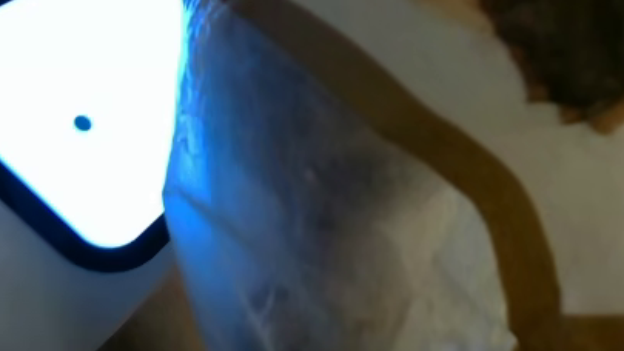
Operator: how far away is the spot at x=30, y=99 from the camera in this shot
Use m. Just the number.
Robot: 0.121
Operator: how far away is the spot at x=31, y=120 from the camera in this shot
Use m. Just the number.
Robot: 0.120
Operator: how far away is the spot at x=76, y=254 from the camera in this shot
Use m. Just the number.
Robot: 0.122
